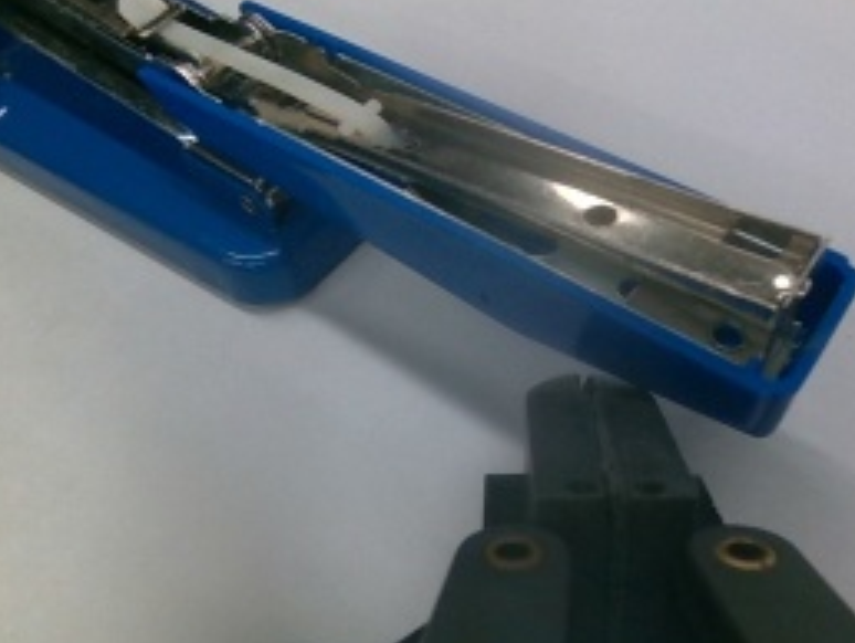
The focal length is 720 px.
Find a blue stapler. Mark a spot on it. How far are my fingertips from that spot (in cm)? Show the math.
Where the fingertips would meet: at (576, 431), depth ≈ 11.2 cm
Blue stapler: at (253, 147), depth ≈ 11.4 cm
Ahead = object depth - fingertip depth = 11.4 - 11.2 = 0.2 cm
Right of the fingertips ≈ -5.1 cm
Down from the fingertips ≈ -4.5 cm
Straight-line distance = sqrt(ahead^2 + right^2 + down^2) = sqrt(0.2^2 + (-5.1)^2 + (-4.5)^2) = 6.8 cm
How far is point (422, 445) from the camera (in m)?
0.118
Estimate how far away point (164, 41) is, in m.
0.123
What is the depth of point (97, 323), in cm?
13.0
